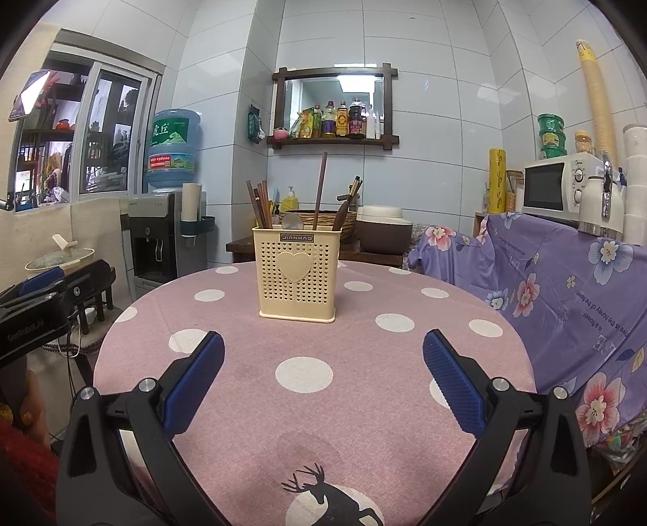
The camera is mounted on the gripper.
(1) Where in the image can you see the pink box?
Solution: Not in the image.
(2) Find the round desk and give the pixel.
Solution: [242, 405]
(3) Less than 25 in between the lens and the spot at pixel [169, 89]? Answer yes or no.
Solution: No.
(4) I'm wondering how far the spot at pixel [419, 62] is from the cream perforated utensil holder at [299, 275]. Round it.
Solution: 63 in.
